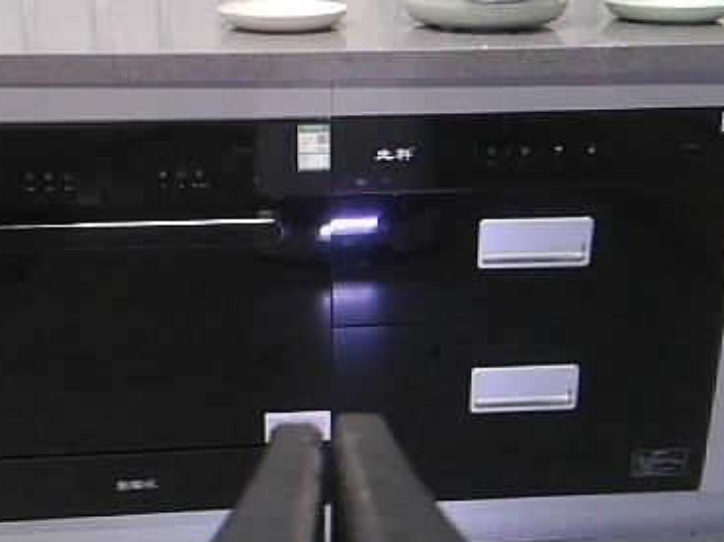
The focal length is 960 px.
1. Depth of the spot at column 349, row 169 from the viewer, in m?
Its depth is about 1.317 meters.
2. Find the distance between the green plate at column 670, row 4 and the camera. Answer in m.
The depth is 1.562 meters.
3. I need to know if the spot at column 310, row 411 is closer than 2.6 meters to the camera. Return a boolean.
True
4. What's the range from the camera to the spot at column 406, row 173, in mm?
1329 millimeters from the camera.
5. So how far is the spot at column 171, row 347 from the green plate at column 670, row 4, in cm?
Roughly 94.9 centimeters.
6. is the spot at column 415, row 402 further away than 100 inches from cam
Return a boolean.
False
